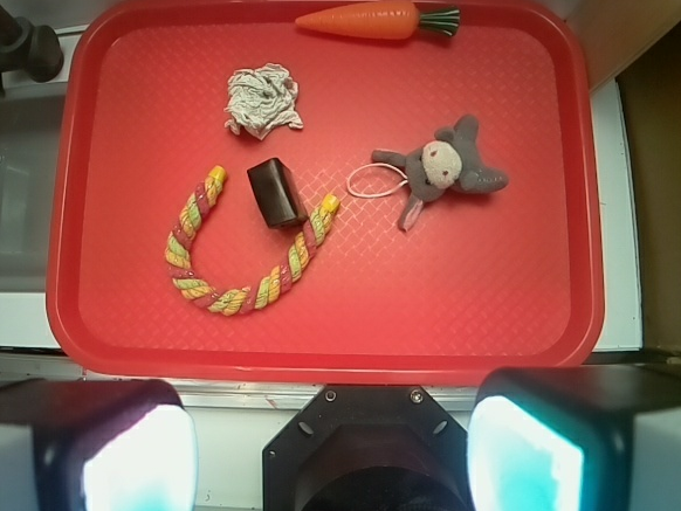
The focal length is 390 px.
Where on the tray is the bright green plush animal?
The plush animal is on the right side of the tray, but it's grey, not green.

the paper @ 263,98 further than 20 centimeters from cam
yes

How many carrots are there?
Just one

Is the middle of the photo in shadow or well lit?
Well lit

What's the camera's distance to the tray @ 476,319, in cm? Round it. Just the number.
29

